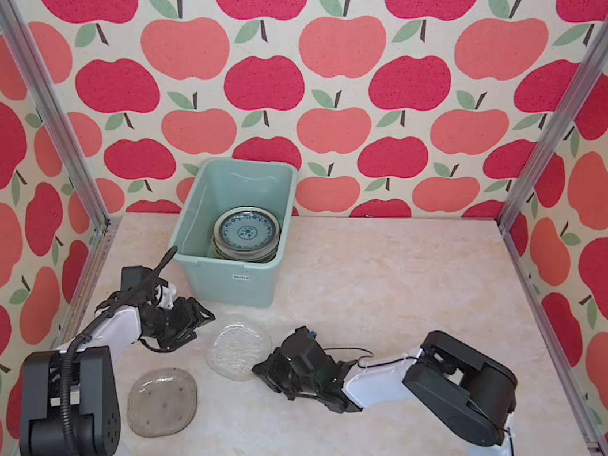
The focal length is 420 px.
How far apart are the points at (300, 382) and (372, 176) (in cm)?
63.4
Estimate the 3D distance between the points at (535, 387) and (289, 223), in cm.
64.3
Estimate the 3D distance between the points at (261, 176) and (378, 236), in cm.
37.2
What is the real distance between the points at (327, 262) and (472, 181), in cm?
46.8
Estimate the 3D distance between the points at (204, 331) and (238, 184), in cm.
40.3
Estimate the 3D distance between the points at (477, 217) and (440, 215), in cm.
10.9
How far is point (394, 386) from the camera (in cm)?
60.3
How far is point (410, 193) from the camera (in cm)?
121.1
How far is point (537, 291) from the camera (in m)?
1.126
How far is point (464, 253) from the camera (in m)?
1.162
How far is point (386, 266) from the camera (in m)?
1.128
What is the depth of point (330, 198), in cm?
122.4
